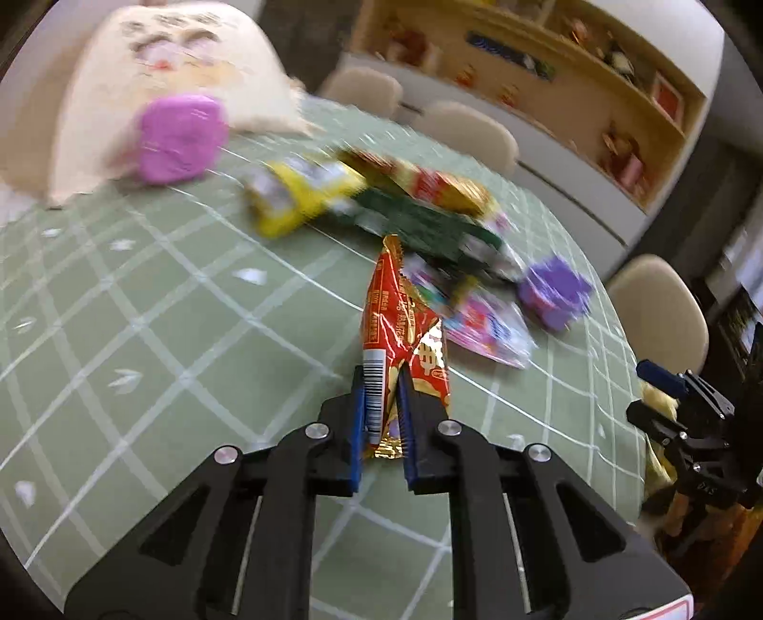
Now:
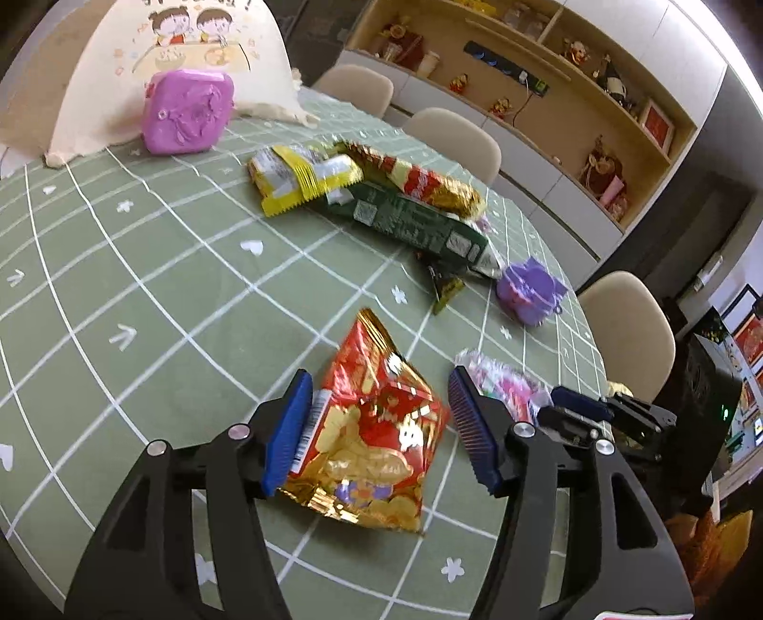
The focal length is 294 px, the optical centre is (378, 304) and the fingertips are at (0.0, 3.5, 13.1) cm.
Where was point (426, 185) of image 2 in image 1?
[434, 186]
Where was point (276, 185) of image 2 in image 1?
[274, 204]
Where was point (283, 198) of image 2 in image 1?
[282, 217]
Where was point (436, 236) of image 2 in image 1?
[449, 241]
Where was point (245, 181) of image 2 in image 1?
[242, 203]
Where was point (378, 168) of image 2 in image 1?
[383, 174]
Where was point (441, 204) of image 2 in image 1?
[451, 206]
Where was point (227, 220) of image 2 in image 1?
[225, 248]
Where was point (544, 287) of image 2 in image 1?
[569, 287]
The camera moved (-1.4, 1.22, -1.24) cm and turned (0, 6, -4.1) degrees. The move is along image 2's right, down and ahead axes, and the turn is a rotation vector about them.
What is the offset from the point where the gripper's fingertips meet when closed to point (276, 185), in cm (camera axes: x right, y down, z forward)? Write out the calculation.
In image 1: (274, 204)
Lens distortion: large, but it has little effect on this depth
With the camera's turn undone = (274, 204) rotated by (0, -6, 4.1) degrees = (246, 191)
Parallax in x = 246 - 276 = -30 px
Pixels from centre = 246 - 378 = -132 px
Depth = (focal length * move right - pixels from centre * move ahead) / parallax = (294 * (-1.4) - (-132) * (-1.24)) / (-30) = (-411.6 - 163.68) / (-30) = -575.28 / (-30) = 19.2 cm
Right of the camera: about -7.4 cm
Down from the camera: about -8.7 cm
From the fingertips = (right, down, depth) - fingertips = (-7.4, -8.7, 19.2) - (0.0, 3.5, 13.1) = (-7.4, -12.2, 6.1) cm
Between the fingers? no
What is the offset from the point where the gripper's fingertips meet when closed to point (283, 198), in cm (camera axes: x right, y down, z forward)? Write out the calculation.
In image 1: (282, 217)
Lens distortion: small
With the camera's turn undone = (282, 217) rotated by (0, -6, 4.1) degrees = (253, 205)
Parallax in x = 253 - 283 = -30 px
Pixels from centre = 253 - 378 = -125 px
Depth = (focal length * move right - pixels from centre * move ahead) / parallax = (294 * (-1.4) - (-125) * (-1.24)) / (-30) = (-411.6 - 155) / (-30) = -566.6 / (-30) = 18.9 cm
Right of the camera: about -6.7 cm
Down from the camera: about -7.5 cm
From the fingertips = (right, down, depth) - fingertips = (-6.7, -7.5, 18.9) - (0.0, 3.5, 13.1) = (-6.7, -11.0, 5.8) cm
Between the fingers? no
